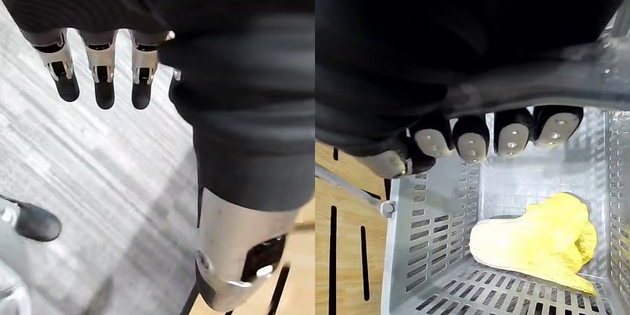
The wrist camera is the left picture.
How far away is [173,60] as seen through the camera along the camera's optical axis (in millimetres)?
66

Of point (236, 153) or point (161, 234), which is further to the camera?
point (161, 234)

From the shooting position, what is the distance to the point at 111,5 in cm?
7.5

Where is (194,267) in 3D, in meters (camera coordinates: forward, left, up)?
(0.693, -0.101, -0.310)

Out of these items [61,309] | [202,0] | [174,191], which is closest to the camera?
[202,0]

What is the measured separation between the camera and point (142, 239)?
0.649 metres

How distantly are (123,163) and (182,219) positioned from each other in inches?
9.43

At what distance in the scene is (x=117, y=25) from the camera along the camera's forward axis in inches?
3.46

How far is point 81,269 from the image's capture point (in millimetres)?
564

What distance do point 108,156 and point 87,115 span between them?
0.132 m

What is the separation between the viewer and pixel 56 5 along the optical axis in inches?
3.02

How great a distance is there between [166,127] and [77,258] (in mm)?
468

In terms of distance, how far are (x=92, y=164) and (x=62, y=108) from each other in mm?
175

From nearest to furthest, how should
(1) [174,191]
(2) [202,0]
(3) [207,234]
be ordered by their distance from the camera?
1. (2) [202,0]
2. (3) [207,234]
3. (1) [174,191]

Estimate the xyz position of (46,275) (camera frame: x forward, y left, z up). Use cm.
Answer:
(52.3, 25.6, -27.2)

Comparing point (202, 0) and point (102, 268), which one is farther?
point (102, 268)

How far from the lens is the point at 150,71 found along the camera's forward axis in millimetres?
156

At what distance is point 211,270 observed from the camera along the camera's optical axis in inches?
3.97

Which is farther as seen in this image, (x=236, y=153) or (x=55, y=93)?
(x=55, y=93)

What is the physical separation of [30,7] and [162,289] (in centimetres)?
69.1

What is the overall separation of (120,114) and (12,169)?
33.7 centimetres

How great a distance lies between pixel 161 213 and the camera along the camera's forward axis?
0.689 m

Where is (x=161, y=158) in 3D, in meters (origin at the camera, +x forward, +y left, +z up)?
(0.746, -0.009, -0.001)
